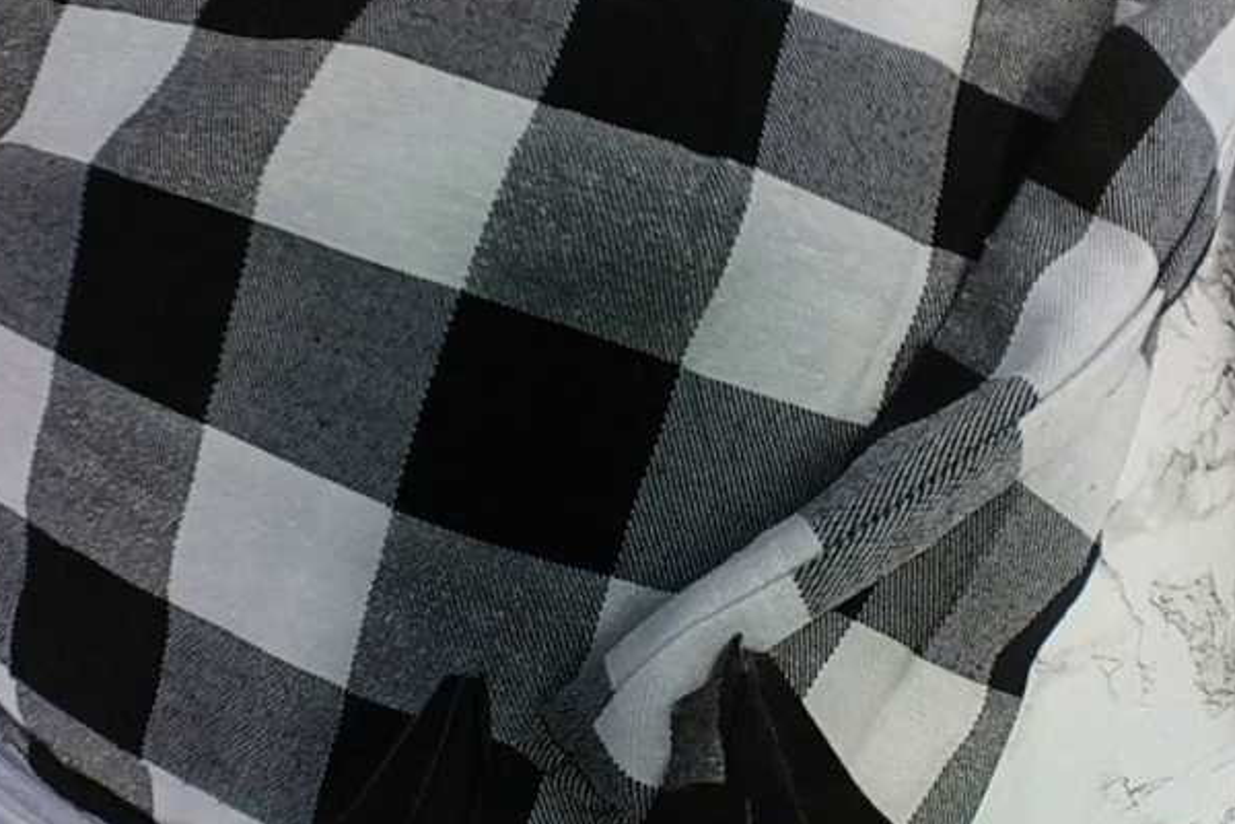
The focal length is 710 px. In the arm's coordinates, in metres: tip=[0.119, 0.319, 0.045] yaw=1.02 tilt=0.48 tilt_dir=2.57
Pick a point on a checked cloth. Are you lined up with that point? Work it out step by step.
Checked cloth: at (540, 275)
Spot straight below the gripper: (585, 654)
Offset right in the image ≈ -0.006 m
Offset up in the image ≈ 0.064 m
Image right, in the arm's axes = (cos(yaw), sin(yaw)) = (cos(1.02), sin(1.02)) = (0.523, 0.852)
Image up, in the arm's axes = (-sin(yaw), cos(yaw)) = (-0.852, 0.523)
Move = offset right × image right + offset up × image up = -0.006 × (0.523, 0.852) + 0.064 × (-0.852, 0.523) = (-0.058, 0.028) m
New position = tip + move = (0.119, 0.319) + (-0.058, 0.028) = (0.061, 0.347) m
Distance to move = √((-0.058)² + 0.028²) = 0.064 m
Lined up (within 0.02 m)? 0.064 ≥ 0.02, so no
